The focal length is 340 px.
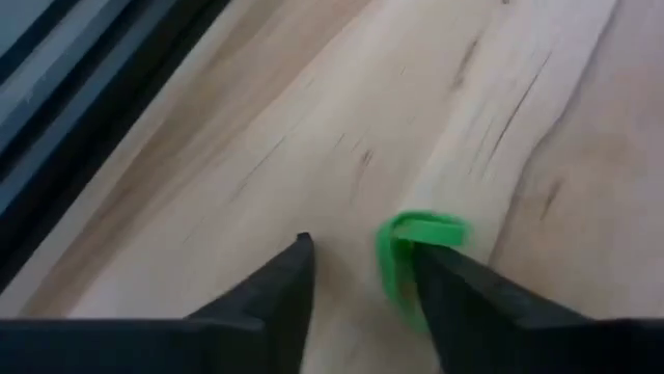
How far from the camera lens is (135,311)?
0.108 meters

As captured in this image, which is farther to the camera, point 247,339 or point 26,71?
point 26,71

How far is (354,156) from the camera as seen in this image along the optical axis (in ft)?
0.383

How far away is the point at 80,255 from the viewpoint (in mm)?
112

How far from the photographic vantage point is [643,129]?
0.117 metres

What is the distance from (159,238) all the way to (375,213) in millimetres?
73

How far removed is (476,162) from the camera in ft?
0.379

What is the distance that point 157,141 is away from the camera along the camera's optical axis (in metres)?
0.119

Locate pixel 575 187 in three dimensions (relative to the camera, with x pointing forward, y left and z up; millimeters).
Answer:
(113, -82, 1)

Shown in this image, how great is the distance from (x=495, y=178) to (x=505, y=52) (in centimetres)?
4.9

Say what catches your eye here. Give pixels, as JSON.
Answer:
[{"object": "green rubber band", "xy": [406, 252]}]

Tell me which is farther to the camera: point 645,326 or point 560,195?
point 560,195

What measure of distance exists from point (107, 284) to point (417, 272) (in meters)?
0.101

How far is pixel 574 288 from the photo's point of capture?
10.7 cm

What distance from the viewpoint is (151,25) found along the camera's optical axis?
0.114m

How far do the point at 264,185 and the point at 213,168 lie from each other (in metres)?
0.019

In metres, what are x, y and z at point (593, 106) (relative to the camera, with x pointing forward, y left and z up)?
(0.119, -0.093, 0.030)

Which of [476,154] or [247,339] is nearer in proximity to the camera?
[247,339]
